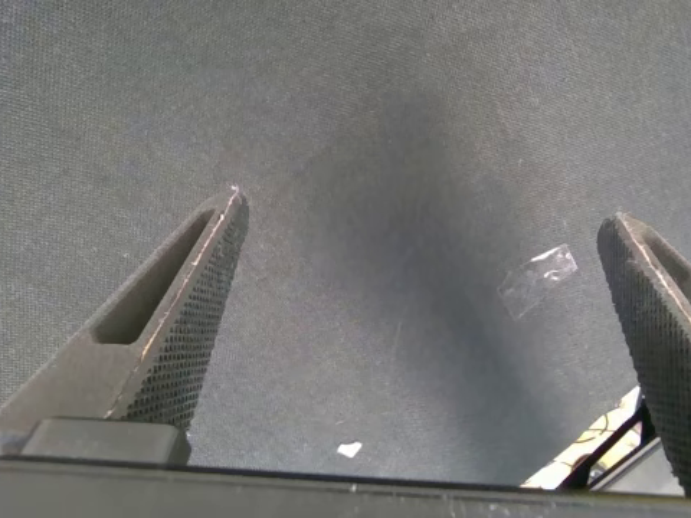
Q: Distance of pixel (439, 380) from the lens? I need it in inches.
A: roughly 12.6 inches
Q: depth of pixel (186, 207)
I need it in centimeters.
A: roughly 25.9 centimeters
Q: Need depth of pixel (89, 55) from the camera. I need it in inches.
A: roughly 9.2 inches
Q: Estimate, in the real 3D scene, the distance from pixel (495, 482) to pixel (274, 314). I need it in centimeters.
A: roughly 22.3 centimeters
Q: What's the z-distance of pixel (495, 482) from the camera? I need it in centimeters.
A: roughly 35.3 centimeters
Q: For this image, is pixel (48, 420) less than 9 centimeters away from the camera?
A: yes
